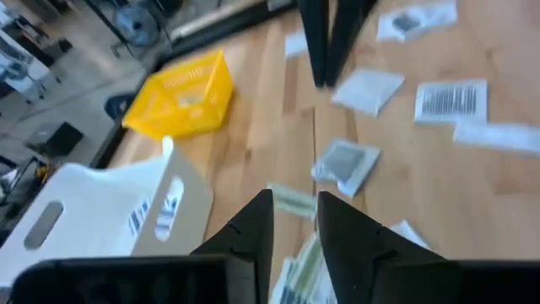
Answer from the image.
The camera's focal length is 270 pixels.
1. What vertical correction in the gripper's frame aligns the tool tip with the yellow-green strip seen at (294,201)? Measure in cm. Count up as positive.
-7.5
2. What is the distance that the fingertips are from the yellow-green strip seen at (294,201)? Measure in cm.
15.1
